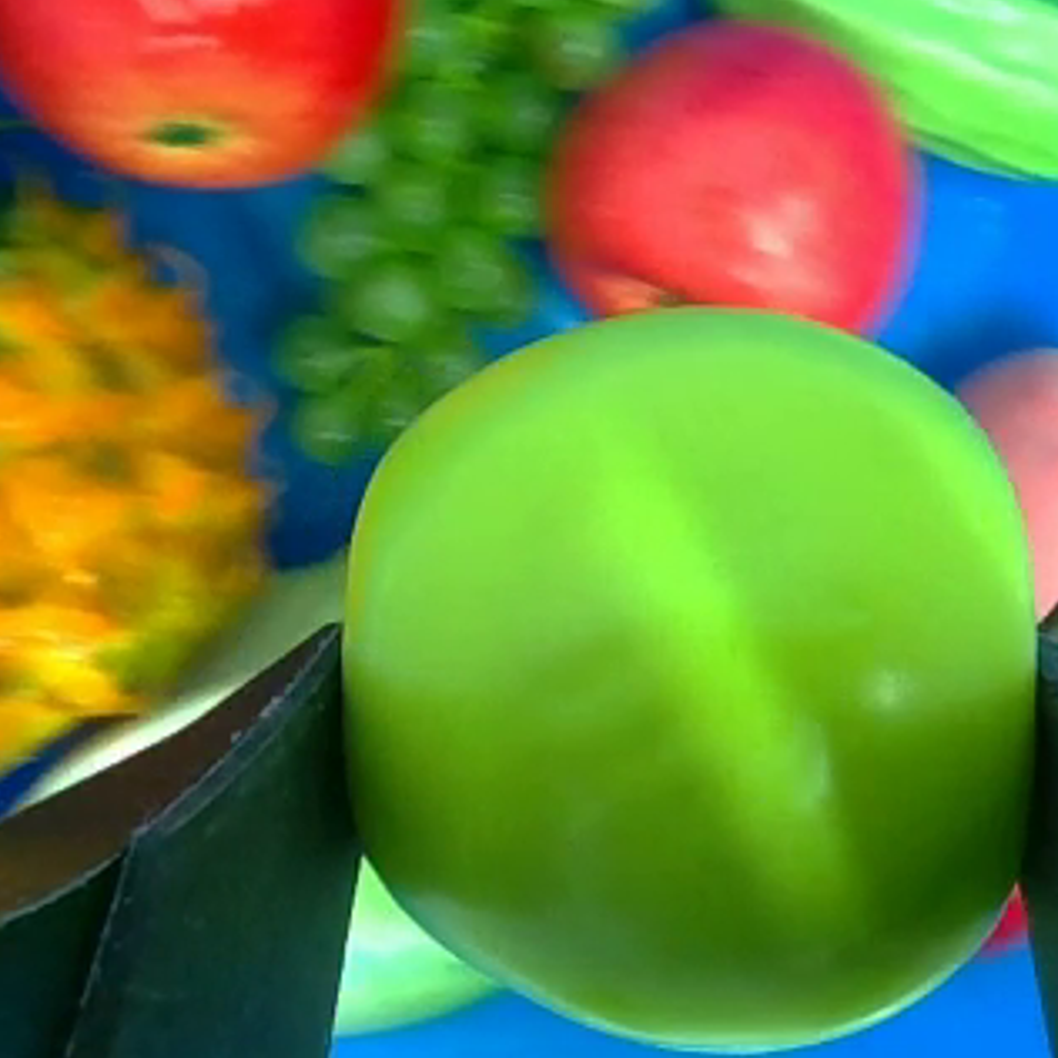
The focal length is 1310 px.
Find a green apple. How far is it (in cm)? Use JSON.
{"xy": [688, 634], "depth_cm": 11.2}
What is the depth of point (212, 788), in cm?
9.5
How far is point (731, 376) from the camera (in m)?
0.123
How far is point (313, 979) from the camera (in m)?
0.106
